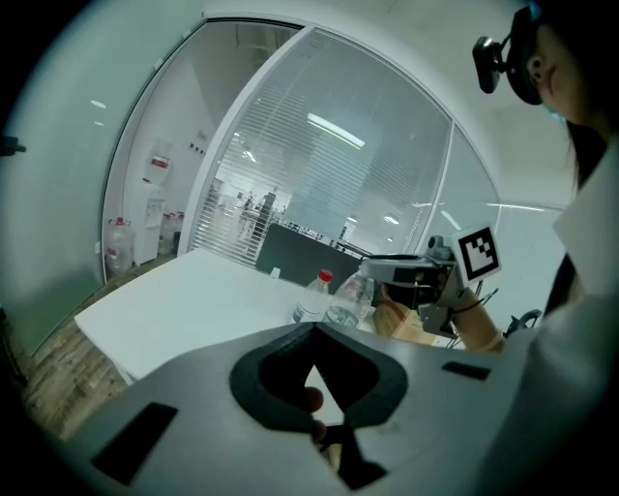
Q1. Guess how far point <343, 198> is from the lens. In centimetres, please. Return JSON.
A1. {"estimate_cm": 73.9}

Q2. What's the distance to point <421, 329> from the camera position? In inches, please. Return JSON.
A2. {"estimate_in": 17.0}

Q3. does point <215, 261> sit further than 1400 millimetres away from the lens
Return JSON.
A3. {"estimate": false}

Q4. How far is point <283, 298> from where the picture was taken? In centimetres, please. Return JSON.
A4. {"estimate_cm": 56.5}

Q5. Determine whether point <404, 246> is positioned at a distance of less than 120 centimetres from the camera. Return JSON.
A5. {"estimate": true}

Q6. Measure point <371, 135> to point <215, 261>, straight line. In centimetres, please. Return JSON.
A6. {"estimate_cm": 103.5}

